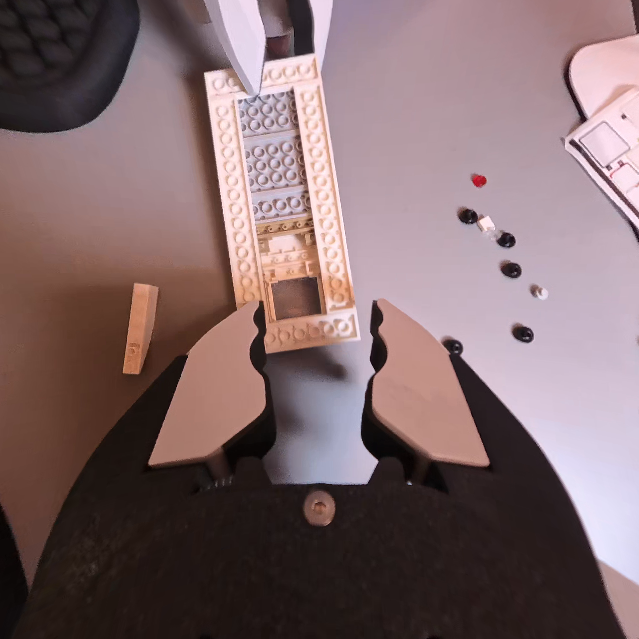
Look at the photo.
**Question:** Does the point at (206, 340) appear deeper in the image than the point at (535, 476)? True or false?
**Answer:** true

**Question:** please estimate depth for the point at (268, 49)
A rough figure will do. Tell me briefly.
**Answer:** Estimated at 18 centimetres.

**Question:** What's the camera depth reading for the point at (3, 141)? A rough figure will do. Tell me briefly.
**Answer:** Around 16 centimetres.

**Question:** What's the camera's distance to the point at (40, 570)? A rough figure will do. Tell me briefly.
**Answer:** About 5 centimetres.

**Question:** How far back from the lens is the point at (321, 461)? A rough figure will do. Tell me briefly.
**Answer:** Roughly 15 centimetres.

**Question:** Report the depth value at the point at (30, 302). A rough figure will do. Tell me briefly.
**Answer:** Approximately 15 centimetres.

